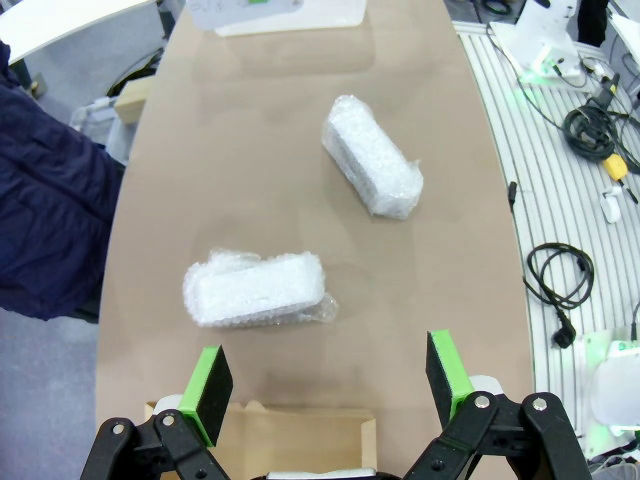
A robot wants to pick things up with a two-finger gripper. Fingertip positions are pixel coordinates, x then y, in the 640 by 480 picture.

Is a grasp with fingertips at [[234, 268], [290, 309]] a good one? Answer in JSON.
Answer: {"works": false, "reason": "too_narrow"}

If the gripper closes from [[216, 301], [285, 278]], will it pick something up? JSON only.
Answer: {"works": false, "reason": "too_narrow"}

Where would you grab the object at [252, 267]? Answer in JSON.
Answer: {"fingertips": [[254, 254], [259, 328]]}

